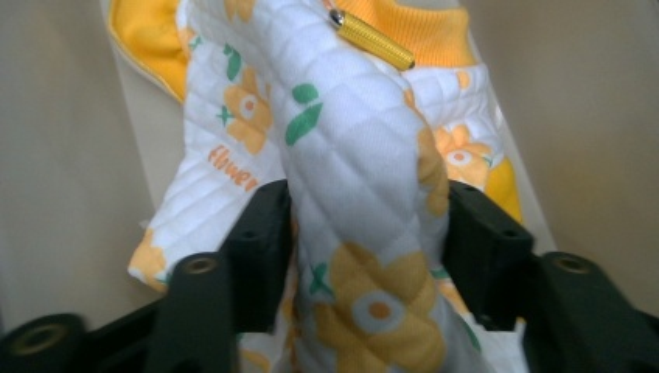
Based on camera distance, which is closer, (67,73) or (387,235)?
(387,235)

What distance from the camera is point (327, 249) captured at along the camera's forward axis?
0.07m

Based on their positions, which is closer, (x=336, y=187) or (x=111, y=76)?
(x=336, y=187)

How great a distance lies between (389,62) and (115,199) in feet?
0.38

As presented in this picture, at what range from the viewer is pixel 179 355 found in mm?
45

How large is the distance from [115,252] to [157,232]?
0.073 ft

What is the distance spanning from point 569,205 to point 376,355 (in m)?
0.13

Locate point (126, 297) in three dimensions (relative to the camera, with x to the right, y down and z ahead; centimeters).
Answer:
(-7.5, 4.1, 12.3)

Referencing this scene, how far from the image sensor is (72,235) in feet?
0.35

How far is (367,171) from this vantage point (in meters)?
0.06

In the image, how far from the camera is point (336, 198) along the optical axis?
6.6 cm

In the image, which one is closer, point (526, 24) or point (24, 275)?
point (24, 275)

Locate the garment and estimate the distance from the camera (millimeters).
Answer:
[350, 132], 66 millimeters

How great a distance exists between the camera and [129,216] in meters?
0.14

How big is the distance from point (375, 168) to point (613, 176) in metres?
0.11

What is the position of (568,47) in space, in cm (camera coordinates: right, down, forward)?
(8.7, -5.1, 12.2)

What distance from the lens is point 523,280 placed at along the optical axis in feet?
0.23

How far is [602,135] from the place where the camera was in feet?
0.39
